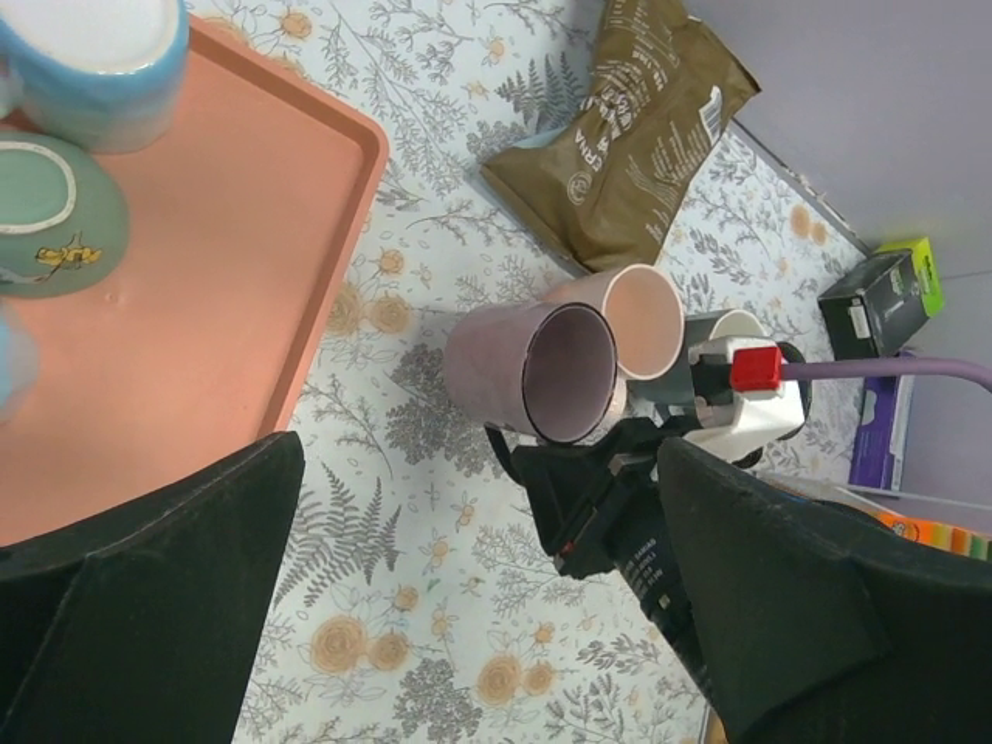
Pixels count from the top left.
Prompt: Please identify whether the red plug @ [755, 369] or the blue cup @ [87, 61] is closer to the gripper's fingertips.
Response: red plug

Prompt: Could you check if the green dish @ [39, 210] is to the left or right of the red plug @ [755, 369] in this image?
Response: left

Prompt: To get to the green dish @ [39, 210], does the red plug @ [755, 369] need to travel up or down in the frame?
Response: up

